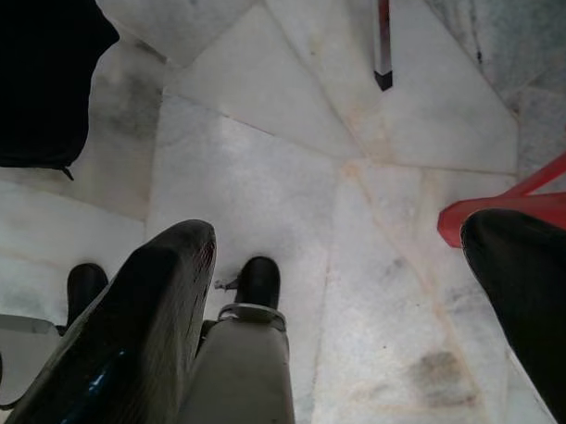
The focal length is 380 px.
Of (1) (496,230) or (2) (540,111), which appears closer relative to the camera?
(1) (496,230)

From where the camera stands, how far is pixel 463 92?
63.7cm

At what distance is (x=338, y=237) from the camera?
24.92 inches

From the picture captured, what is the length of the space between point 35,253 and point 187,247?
2.156 ft

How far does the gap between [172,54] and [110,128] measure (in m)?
0.162

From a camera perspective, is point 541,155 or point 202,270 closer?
point 202,270

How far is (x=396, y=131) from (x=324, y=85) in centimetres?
14.5

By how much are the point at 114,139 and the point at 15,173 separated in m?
0.168

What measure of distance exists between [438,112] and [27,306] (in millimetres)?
761

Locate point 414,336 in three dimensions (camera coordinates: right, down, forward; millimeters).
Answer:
(226, 214, 638)

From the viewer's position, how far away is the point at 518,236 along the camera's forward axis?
79 millimetres

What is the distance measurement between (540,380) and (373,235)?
1.862 feet

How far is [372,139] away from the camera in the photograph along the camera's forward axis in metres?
0.633

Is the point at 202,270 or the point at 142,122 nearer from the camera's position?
the point at 202,270

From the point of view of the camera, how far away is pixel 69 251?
0.610 metres

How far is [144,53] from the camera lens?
2.034ft

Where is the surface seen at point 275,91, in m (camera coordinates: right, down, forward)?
(-0.012, -0.205, 0.629)

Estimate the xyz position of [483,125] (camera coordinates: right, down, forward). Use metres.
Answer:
(0.346, -0.150, 0.638)

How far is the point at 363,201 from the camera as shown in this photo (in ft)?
2.079

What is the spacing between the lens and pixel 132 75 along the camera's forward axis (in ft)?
2.030

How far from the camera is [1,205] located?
60.4cm
